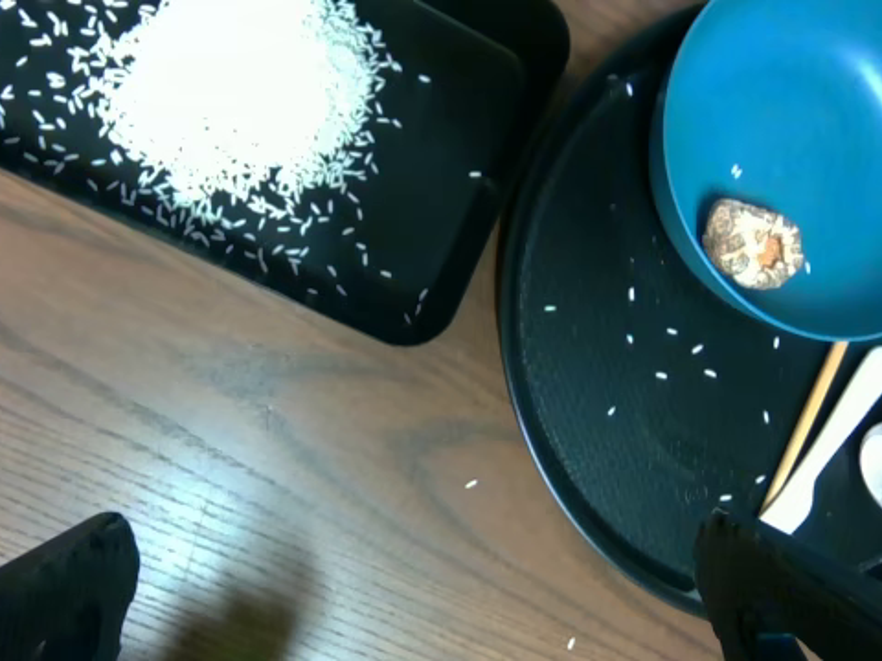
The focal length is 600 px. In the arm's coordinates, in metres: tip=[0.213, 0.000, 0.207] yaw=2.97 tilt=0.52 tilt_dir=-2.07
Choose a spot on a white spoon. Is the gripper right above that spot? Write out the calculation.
White spoon: pixel (868, 382)
Where the gripper would land: (339, 408)
Offset right in the picture ~ 0.309 m
Offset up in the picture ~ 0.015 m
Picture right, in the arm's axes = (cos(yaw), sin(yaw)) = (cos(2.97), sin(2.97)) = (-0.985, 0.171)
Picture up, in the arm's axes = (-sin(yaw), cos(yaw)) = (-0.171, -0.985)
Move = offset right * picture right + offset up * picture up = 0.309 * (-0.985, 0.171) + 0.015 * (-0.171, -0.985) = (-0.307, 0.038) m
Target = tip + move = (0.213, 0.000) + (-0.307, 0.038) = (-0.094, 0.038) m
Length of the move = sqrt((-0.307)**2 + 0.038**2) = 0.309 m
Lined up (within 0.02 m)? 0.309 >= 0.02, so no
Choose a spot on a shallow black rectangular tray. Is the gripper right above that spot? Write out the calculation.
Shallow black rectangular tray: pixel (484, 44)
Where the gripper would land: (339, 408)
Offset right in the picture ~ 0.074 m
Offset up in the picture ~ 0.198 m
Picture right, in the arm's axes = (cos(yaw), sin(yaw)) = (cos(2.97), sin(2.97)) = (-0.985, 0.171)
Picture up, in the arm's axes = (-sin(yaw), cos(yaw)) = (-0.171, -0.985)
Move = offset right * picture right + offset up * picture up = 0.074 * (-0.985, 0.171) + 0.198 * (-0.171, -0.985) = (-0.107, -0.182) m
Target = tip + move = (0.213, 0.000) + (-0.107, -0.182) = (0.106, -0.182) m
Length of the move = sqrt((-0.107)**2 + (-0.182)**2) = 0.211 m
Lined up (within 0.02 m)? 0.211 >= 0.02, so no
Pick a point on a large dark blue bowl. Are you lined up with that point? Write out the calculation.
Large dark blue bowl: pixel (831, 100)
Where the gripper would land: (339, 408)
Offset right in the picture ~ 0.283 m
Offset up in the picture ~ 0.181 m
Picture right, in the arm's axes = (cos(yaw), sin(yaw)) = (cos(2.97), sin(2.97)) = (-0.985, 0.171)
Picture up, in the arm's axes = (-sin(yaw), cos(yaw)) = (-0.171, -0.985)
Move = offset right * picture right + offset up * picture up = 0.283 * (-0.985, 0.171) + 0.181 * (-0.171, -0.985) = (-0.310, -0.130) m
Target = tip + move = (0.213, 0.000) + (-0.310, -0.130) = (-0.097, -0.130) m
Length of the move = sqrt((-0.310)**2 + (-0.130)**2) = 0.336 m
Lined up (within 0.02 m)? 0.336 >= 0.02, so no
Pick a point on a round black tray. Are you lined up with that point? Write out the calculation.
Round black tray: pixel (647, 443)
Where the gripper would land: (339, 408)
Offset right in the picture ~ 0.171 m
Offset up in the picture ~ -0.020 m
Picture right, in the arm's axes = (cos(yaw), sin(yaw)) = (cos(2.97), sin(2.97)) = (-0.985, 0.171)
Picture up, in the arm's axes = (-sin(yaw), cos(yaw)) = (-0.171, -0.985)
Move = offset right * picture right + offset up * picture up = 0.171 * (-0.985, 0.171) + (-0.020) * (-0.171, -0.985) = (-0.165, 0.049) m
Target = tip + move = (0.213, 0.000) + (-0.165, 0.049) = (0.048, 0.049) m
Length of the move = sqrt((-0.165)**2 + 0.049**2) = 0.172 m
Lined up (within 0.02 m)? 0.172 >= 0.02, so no
